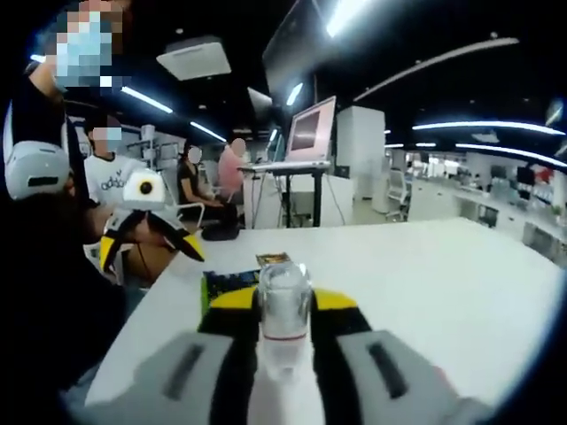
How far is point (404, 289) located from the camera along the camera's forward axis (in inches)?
9.12

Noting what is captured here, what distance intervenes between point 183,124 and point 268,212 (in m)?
4.037

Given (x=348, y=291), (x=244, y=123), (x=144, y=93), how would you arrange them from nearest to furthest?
(x=348, y=291) < (x=144, y=93) < (x=244, y=123)

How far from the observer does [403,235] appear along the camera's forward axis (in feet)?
1.477

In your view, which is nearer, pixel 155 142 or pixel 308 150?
pixel 308 150

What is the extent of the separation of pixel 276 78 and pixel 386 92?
3.661m

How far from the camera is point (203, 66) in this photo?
2031mm

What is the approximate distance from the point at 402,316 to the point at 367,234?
317 mm

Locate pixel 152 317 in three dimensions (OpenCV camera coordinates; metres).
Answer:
(-0.170, 0.141, 0.169)

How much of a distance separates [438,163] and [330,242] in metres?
4.536

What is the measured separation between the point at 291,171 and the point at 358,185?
4.200 m

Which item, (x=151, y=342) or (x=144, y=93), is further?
(x=144, y=93)

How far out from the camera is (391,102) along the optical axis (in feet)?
11.200

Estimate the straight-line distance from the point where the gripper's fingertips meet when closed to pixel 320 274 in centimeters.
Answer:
19.0

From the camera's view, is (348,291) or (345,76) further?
(345,76)

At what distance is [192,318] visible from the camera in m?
0.186

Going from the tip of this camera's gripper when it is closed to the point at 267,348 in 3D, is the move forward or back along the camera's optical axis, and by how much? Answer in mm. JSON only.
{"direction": "back", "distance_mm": 32}

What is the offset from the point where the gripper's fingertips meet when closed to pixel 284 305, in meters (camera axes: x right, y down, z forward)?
(-0.010, -0.003, -0.036)

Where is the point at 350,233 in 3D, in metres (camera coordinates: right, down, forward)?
(0.187, 0.063, 0.487)

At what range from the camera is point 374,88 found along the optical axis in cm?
293.7

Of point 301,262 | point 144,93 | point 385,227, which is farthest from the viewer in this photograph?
point 144,93

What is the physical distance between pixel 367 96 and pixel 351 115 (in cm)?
70.4

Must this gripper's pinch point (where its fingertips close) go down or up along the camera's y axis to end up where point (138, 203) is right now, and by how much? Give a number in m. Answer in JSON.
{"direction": "up", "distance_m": 0.067}

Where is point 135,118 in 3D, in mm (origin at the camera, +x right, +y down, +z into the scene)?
(-3674, -2315, 3145)

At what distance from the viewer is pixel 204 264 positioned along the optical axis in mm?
323

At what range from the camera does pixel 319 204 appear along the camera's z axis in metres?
0.848

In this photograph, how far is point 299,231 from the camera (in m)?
0.506
